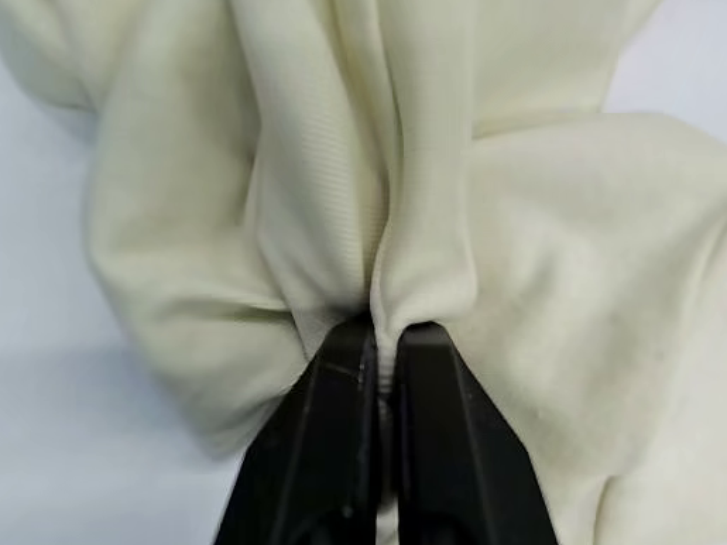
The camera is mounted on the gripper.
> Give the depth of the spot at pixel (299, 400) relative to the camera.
roughly 6.5 cm
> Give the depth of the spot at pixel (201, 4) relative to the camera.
roughly 8.2 cm
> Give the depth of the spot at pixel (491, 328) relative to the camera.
roughly 9.1 cm
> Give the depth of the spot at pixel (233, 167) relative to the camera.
roughly 9.0 cm
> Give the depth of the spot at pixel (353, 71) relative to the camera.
roughly 7.8 cm
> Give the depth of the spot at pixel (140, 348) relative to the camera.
roughly 9.1 cm
